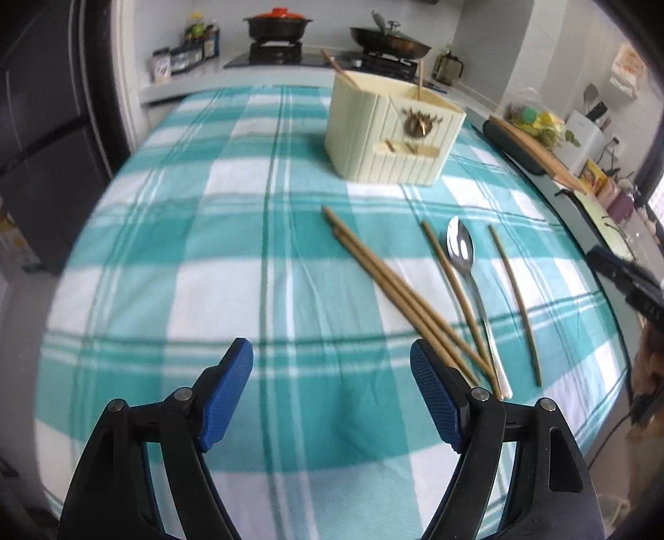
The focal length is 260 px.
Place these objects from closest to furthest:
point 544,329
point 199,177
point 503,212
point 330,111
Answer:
point 544,329 < point 199,177 < point 330,111 < point 503,212

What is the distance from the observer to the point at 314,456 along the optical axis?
0.14 metres

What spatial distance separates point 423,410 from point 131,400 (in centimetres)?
22.8

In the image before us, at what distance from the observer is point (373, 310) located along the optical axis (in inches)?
8.52

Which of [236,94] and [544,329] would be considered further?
[236,94]

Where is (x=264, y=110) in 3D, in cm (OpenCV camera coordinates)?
(-13.8, -34.4, 44.5)

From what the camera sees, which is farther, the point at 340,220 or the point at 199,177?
the point at 199,177

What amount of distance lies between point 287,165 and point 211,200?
0.12m

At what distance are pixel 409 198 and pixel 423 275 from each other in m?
0.13

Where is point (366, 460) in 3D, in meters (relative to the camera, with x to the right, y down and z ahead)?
(0.025, 0.128, 0.143)

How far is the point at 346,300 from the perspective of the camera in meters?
0.22

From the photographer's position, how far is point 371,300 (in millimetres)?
222

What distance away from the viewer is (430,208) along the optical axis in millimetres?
316

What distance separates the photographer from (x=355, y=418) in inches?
6.36

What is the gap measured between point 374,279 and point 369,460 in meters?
0.15

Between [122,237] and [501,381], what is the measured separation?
1.387ft

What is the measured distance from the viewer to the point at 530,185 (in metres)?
0.48

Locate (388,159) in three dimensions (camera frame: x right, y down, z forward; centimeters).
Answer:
(7.4, -14.7, 29.6)

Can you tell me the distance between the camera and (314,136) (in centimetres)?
39.1

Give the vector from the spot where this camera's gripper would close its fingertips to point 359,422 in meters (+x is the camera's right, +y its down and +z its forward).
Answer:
(0.021, 0.070, 0.029)

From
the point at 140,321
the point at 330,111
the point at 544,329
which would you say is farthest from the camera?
the point at 330,111

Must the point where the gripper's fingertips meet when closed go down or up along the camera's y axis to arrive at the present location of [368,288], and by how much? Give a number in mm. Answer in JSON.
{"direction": "up", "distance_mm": 22}

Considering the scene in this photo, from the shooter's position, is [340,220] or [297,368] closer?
[297,368]

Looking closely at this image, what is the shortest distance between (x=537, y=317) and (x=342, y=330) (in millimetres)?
251

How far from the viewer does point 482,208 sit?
34.5cm

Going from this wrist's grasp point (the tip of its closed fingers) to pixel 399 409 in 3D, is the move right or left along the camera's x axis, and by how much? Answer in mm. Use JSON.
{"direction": "right", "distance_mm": 52}

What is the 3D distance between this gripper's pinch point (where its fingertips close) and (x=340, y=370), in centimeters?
6.3
